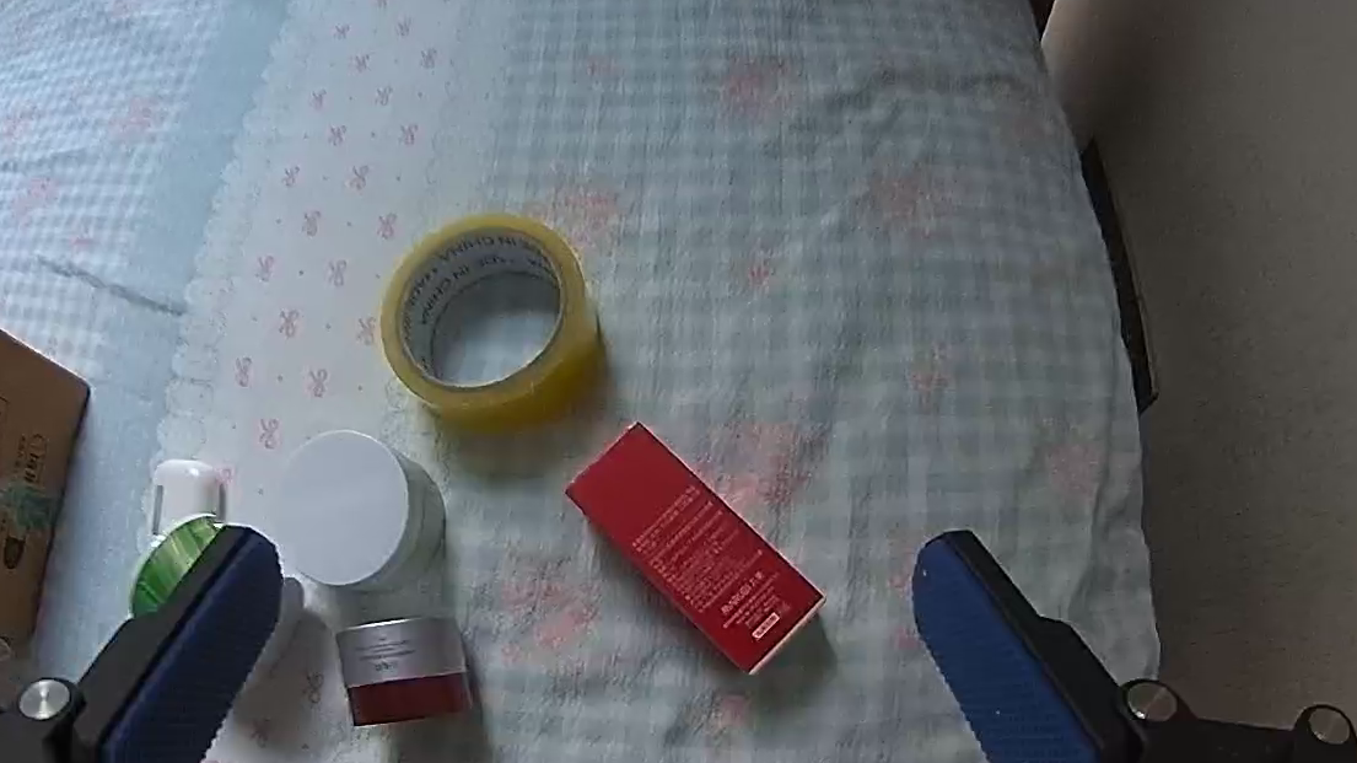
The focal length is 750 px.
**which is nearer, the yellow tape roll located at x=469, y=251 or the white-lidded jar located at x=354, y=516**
The closer one is the white-lidded jar.

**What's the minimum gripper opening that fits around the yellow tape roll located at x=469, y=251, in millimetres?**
Around 91 mm, I'd say.

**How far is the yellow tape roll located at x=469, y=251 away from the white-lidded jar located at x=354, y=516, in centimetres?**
Looks like 13.6 cm.

